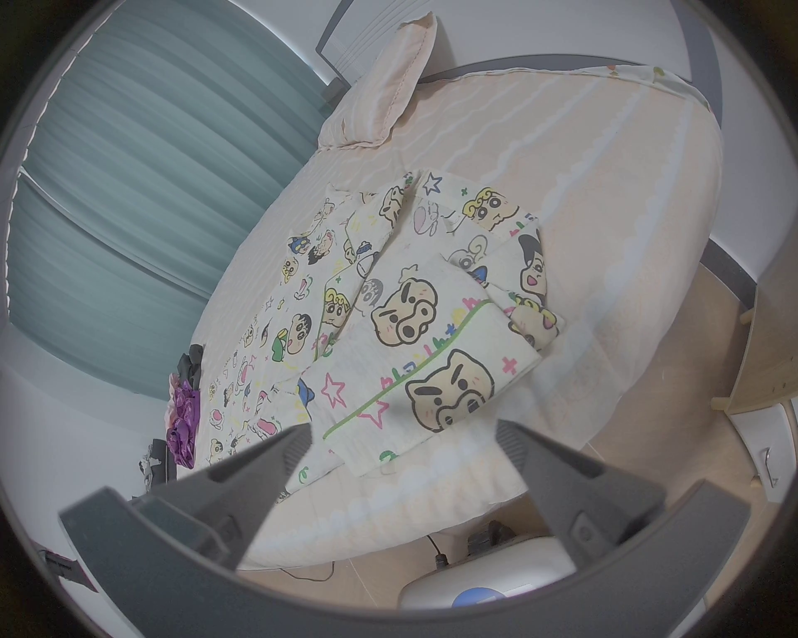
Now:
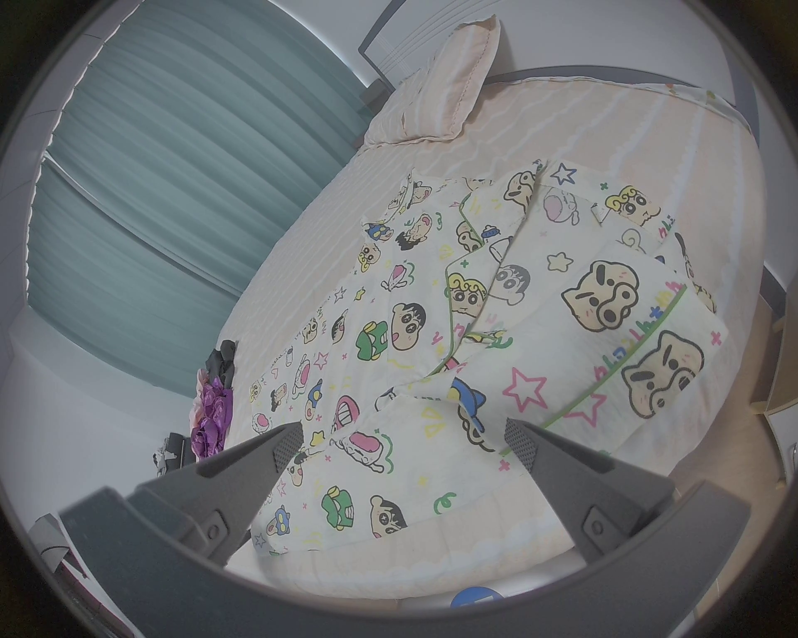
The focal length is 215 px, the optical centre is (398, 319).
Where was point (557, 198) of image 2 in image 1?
[424, 209]
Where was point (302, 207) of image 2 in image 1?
[263, 211]
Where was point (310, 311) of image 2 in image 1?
[251, 318]
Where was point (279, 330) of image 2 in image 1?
[232, 335]
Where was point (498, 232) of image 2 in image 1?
[370, 247]
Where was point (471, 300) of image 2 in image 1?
[338, 312]
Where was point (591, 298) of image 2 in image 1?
[392, 315]
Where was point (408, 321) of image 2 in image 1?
[300, 329]
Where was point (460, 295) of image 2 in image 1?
[332, 308]
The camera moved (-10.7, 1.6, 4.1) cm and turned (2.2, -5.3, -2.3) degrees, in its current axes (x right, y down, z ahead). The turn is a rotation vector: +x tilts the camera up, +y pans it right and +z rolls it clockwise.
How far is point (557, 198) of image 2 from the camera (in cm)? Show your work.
Same point in image 1: (424, 209)
Lens distortion: too large to triangulate
Estimated depth ≈ 16.4 cm
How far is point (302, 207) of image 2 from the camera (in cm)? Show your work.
Same point in image 1: (263, 211)
Lens distortion: too large to triangulate
Estimated depth ≈ 131.8 cm
